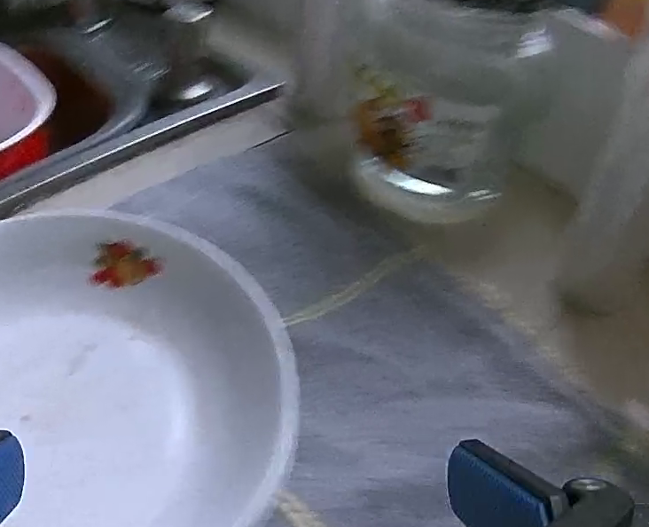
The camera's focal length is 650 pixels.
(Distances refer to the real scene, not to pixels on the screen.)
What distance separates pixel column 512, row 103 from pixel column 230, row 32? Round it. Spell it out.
Twenty-nine centimetres
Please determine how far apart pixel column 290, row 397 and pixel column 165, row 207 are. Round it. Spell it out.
Seventeen centimetres
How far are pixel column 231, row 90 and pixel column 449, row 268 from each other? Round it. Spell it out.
Twenty centimetres
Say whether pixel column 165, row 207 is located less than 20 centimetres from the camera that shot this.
No
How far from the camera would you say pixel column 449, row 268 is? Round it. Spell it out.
Thirty-five centimetres
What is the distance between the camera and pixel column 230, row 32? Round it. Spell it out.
Fifty-three centimetres
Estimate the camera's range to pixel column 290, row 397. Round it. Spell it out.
Twenty-three centimetres
